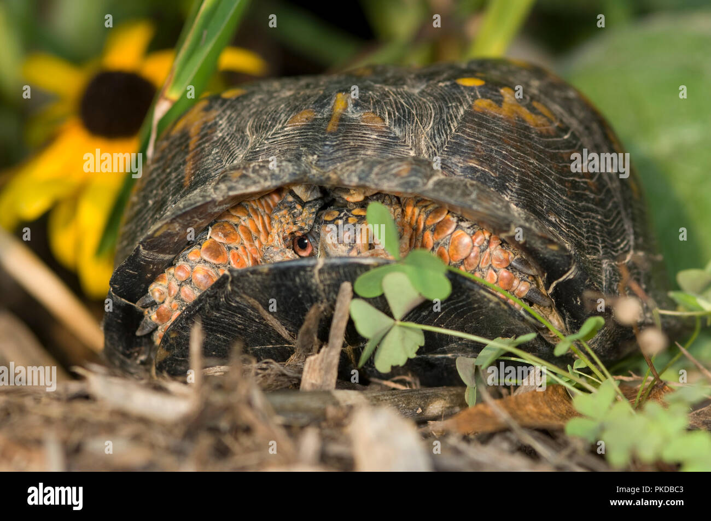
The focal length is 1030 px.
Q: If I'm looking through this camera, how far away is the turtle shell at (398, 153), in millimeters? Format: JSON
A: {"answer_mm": 194}
